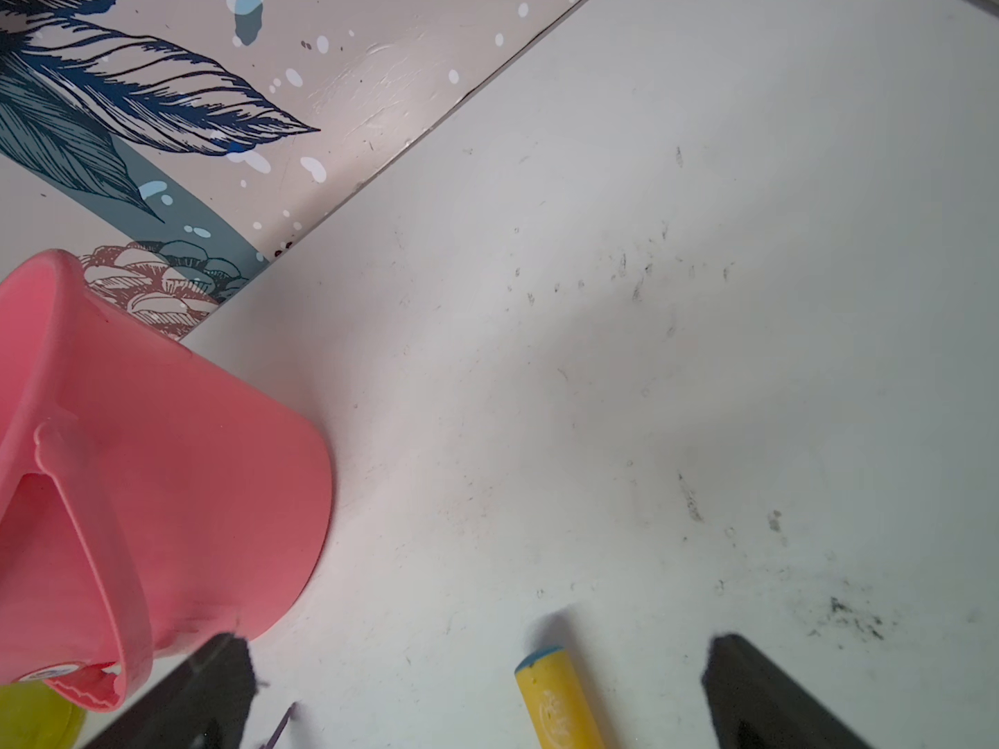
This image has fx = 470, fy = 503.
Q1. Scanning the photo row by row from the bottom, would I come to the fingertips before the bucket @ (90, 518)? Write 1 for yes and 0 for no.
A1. 1.

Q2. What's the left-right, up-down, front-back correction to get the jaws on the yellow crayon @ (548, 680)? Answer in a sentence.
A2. The fingertips need to go 2.8 centimeters to the right, 10.4 centimeters down and 6.4 centimeters forward.

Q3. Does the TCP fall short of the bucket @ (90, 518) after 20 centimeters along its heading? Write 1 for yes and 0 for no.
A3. 0

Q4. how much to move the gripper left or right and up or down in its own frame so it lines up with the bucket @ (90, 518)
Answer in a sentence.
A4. The alignment correction needed for the bucket @ (90, 518) in the gripper's own frame is 14.8 centimeters to the left and 3.1 centimeters down.

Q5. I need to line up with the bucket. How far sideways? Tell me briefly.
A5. Close to 14.8 centimeters to the left.

